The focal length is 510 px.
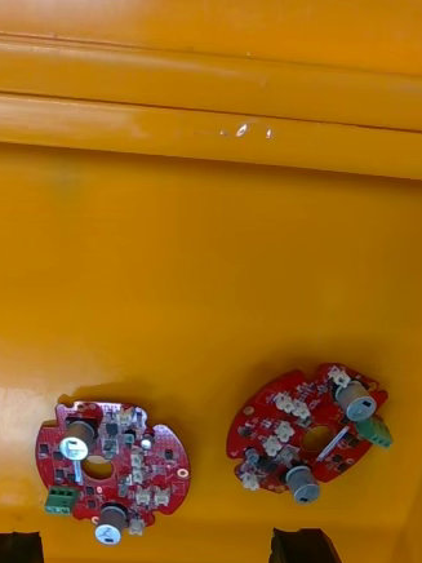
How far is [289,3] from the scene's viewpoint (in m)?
0.22

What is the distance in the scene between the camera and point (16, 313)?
0.828ft

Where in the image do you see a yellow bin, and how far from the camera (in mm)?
(174, 22), 215 mm

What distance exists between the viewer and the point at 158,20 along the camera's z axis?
21.4 centimetres

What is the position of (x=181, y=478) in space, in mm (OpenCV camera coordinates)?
(-17, 112, 282)

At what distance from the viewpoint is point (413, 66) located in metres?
0.23

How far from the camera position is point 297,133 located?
17.4cm

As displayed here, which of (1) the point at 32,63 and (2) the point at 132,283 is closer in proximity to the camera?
(1) the point at 32,63

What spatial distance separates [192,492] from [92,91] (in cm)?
24.0

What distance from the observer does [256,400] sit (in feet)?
0.88

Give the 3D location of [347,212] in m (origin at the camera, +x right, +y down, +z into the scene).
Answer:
(0.065, -0.033, 0.251)

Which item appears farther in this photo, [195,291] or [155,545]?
[155,545]

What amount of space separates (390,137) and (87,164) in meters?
0.13

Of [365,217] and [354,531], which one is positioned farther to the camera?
[354,531]

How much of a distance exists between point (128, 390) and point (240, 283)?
0.282 feet

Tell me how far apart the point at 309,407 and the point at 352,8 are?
19.0 centimetres

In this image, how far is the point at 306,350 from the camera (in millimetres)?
277

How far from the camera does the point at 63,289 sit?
0.821 feet
